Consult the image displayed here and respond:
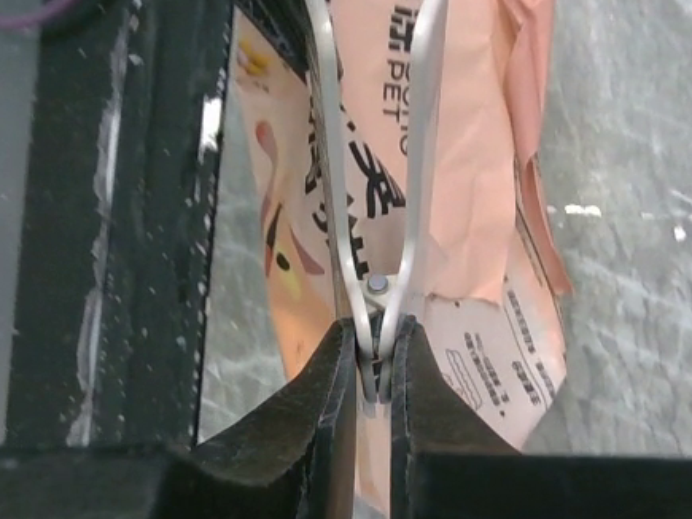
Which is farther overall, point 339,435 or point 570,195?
point 570,195

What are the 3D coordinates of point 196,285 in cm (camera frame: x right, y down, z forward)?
(-8.5, 1.5, 36.6)

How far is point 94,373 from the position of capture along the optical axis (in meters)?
0.37

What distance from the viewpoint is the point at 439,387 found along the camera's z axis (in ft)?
0.33

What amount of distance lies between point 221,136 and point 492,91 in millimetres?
187

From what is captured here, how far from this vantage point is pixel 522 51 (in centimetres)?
22.8

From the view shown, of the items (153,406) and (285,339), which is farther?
(153,406)

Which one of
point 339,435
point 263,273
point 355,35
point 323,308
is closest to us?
point 339,435

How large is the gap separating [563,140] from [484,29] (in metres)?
0.13

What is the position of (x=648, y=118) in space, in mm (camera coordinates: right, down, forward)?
(161, -75, 320)

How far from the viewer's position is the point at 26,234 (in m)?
0.39

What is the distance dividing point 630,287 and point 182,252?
249 mm

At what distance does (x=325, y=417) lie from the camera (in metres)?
0.09

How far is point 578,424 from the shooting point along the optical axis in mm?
319

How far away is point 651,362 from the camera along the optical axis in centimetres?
31.3

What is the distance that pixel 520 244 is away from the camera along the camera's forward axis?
24.6 centimetres

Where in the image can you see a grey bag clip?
(417, 121)

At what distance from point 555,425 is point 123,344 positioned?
246 millimetres
